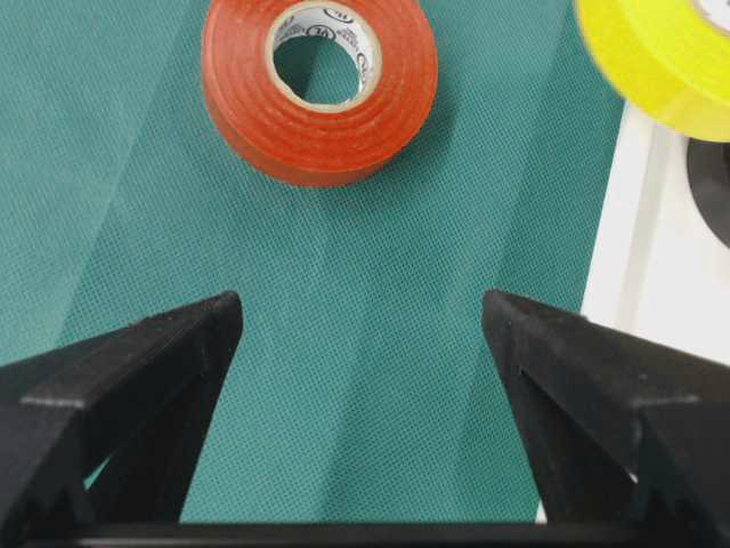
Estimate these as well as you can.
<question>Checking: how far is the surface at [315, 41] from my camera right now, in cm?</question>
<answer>Relative to the camera, the surface at [315, 41] sits at a depth of 24.6 centimeters.</answer>
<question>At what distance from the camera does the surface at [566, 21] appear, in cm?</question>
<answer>The distance between the lens and the surface at [566, 21] is 26.9 centimeters.</answer>
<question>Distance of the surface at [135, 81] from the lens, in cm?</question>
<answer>The estimated depth of the surface at [135, 81] from the camera is 23.1 centimeters.</answer>
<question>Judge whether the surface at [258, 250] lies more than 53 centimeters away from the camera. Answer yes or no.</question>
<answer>No</answer>
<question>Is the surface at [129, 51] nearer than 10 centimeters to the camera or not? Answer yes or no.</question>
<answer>No</answer>
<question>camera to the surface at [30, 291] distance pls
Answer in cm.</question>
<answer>Relative to the camera, the surface at [30, 291] sits at a depth of 21.4 centimeters.</answer>
